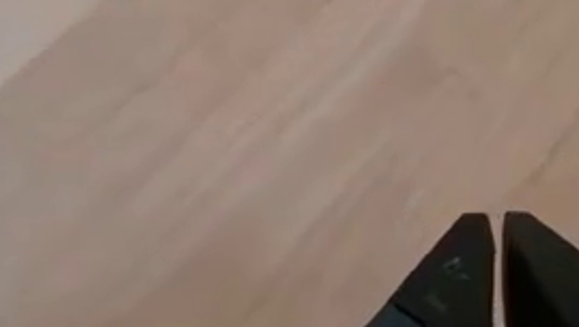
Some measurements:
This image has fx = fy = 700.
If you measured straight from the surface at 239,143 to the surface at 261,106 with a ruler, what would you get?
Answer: ~0.5 in
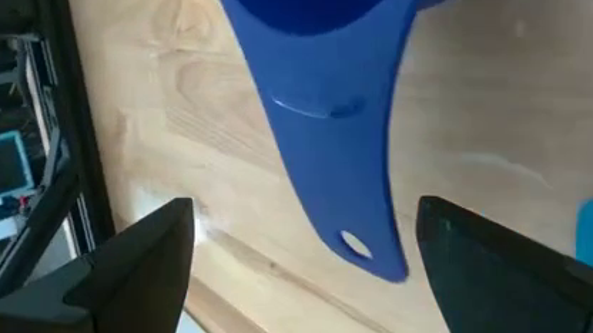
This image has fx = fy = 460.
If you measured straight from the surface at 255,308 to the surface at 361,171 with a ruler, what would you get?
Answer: ~6.3 in
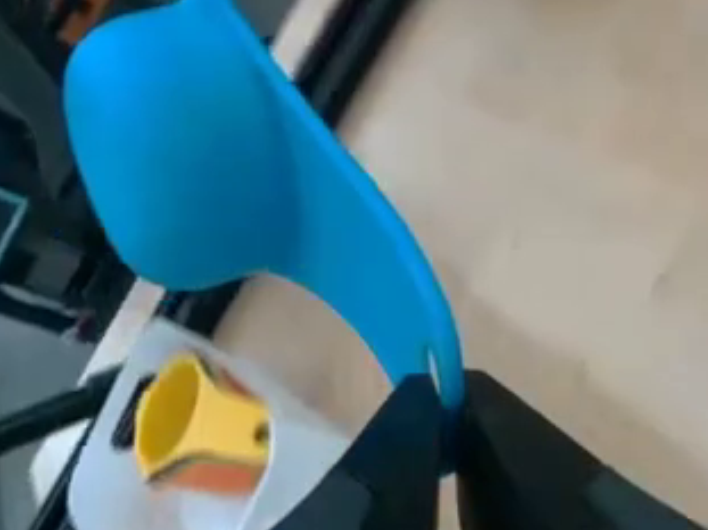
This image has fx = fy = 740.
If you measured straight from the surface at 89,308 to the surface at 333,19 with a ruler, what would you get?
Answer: ~90.6 in
